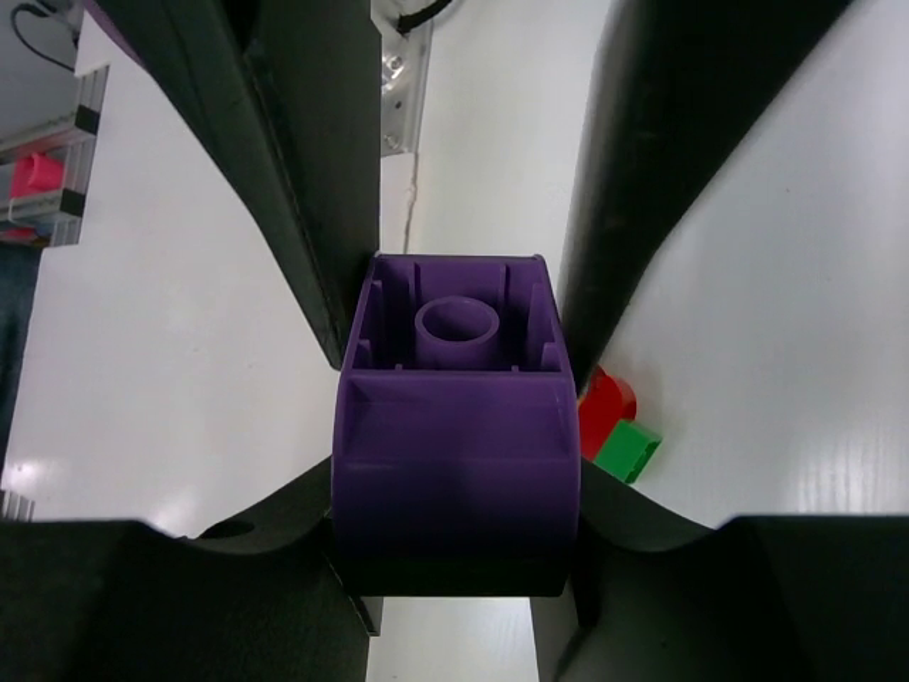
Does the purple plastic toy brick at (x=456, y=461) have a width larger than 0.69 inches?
yes
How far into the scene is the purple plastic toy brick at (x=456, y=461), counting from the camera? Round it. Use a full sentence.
The purple plastic toy brick at (x=456, y=461) sits 3 inches from the camera.
